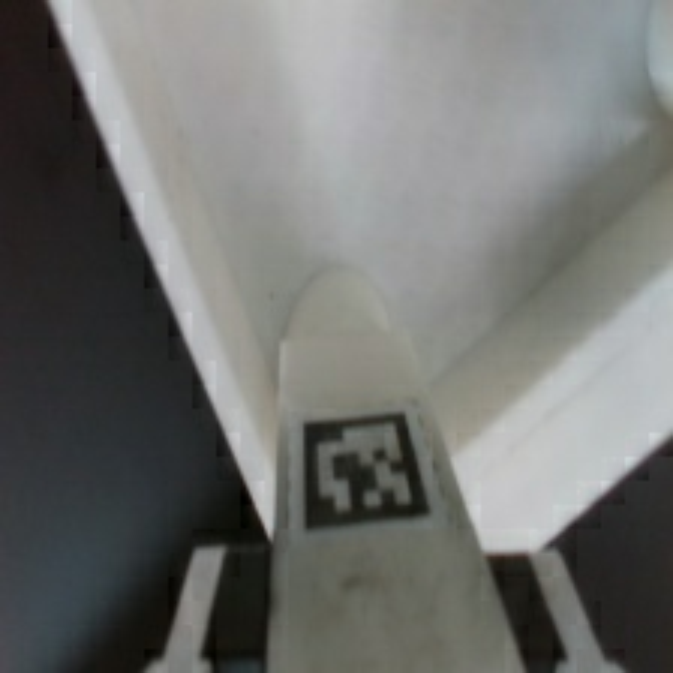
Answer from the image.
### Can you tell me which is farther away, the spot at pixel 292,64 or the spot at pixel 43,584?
the spot at pixel 43,584

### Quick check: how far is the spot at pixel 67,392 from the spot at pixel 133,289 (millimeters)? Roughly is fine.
28 millimeters

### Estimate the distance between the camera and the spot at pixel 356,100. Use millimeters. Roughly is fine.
131 millimeters

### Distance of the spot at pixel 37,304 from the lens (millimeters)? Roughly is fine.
137 millimeters

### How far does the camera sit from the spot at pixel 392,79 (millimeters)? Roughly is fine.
130 millimeters

